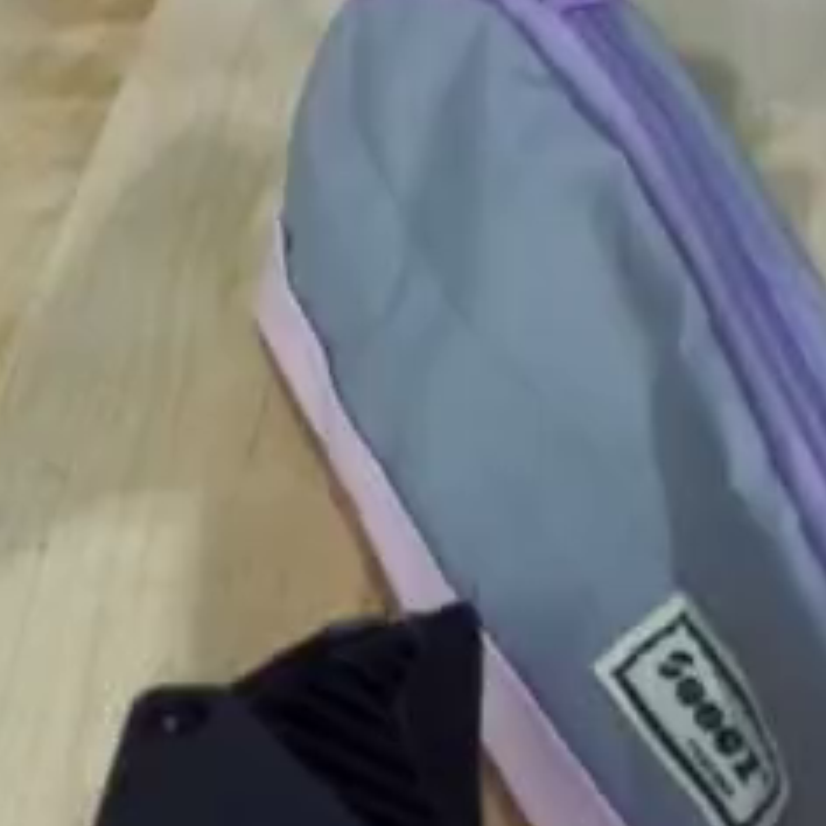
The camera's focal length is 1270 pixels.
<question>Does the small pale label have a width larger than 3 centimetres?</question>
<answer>Nope</answer>
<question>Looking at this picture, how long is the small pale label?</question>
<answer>Approx. 3.7 centimetres</answer>
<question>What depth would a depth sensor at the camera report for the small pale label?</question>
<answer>Approx. 20.5 centimetres</answer>
